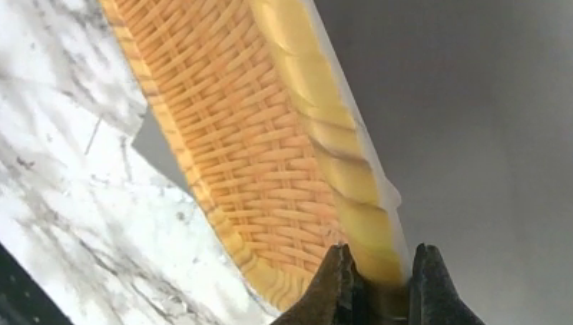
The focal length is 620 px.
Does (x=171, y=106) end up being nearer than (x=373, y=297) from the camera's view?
No

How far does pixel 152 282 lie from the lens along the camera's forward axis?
14.70 inches

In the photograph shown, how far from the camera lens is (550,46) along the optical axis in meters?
0.199

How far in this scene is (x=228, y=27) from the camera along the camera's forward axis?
0.207m

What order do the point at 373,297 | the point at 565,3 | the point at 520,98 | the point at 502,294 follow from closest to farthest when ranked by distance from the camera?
the point at 373,297
the point at 565,3
the point at 520,98
the point at 502,294

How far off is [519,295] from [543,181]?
0.170 ft

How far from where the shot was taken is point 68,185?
384 millimetres

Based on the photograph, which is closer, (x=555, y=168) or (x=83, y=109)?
(x=555, y=168)

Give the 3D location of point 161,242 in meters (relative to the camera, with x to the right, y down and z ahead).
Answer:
(-0.066, 0.044, 0.357)

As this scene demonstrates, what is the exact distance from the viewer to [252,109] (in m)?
0.219

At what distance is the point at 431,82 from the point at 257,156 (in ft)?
0.230

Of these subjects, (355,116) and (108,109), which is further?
(108,109)

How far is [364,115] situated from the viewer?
9.85 inches

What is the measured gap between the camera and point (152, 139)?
0.331 metres

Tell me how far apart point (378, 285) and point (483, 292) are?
15.1cm

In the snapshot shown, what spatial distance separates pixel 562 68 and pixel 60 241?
1.043 ft

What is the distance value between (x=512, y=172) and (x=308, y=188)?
7.9 cm

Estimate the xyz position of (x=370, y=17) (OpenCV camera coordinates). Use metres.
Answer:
(0.032, -0.054, 0.233)

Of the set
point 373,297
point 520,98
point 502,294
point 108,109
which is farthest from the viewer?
point 108,109

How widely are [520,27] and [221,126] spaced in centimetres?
11.4

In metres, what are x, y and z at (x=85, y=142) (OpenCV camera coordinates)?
(-0.105, -0.010, 0.362)

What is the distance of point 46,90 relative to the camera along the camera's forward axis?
365 mm

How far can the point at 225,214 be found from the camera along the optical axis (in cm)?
26.6
